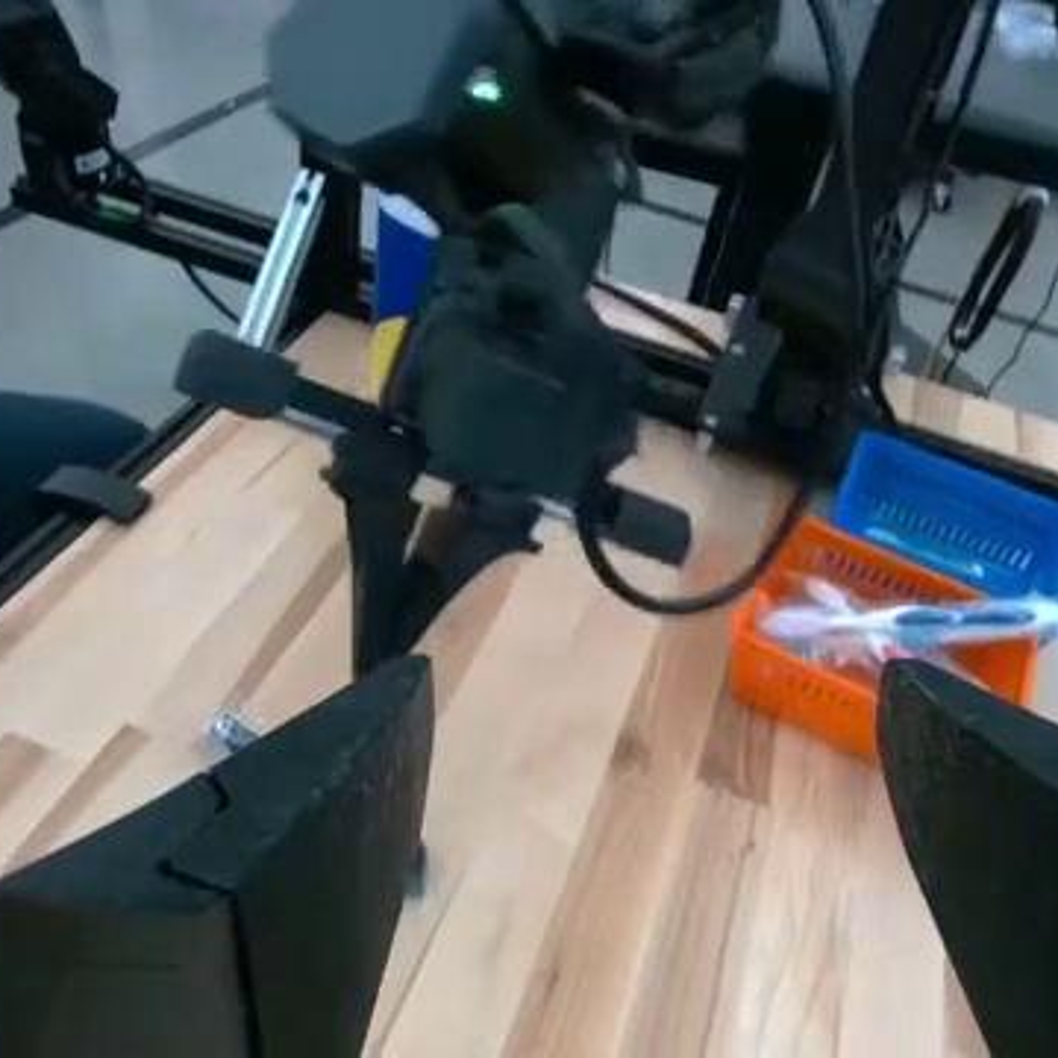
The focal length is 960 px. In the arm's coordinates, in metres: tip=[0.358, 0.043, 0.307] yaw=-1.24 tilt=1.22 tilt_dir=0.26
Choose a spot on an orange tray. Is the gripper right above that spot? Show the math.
Orange tray: at (786, 686)
Spot straight below the gripper: below the image
Offset right in the image: about 0.153 m
Offset up in the image: about 0.252 m
Image right, in the arm's axes = (cos(yaw), sin(yaw)) = (cos(-1.24), sin(-1.24)) = (0.325, -0.946)
Image up, in the arm's axes = (-sin(yaw), cos(yaw)) = (0.946, 0.325)
Move = offset right * image right + offset up * image up = 0.153 * (0.325, -0.946) + 0.252 * (0.946, 0.325) = (0.288, -0.063) m
Goal = tip + move = (0.358, 0.043) + (0.288, -0.063) = (0.646, -0.020) m
Distance to move = sqrt(0.288^2 + (-0.063)^2) = 0.295 m
Lined up (within 0.02 m)? 0.295 >= 0.02, so no
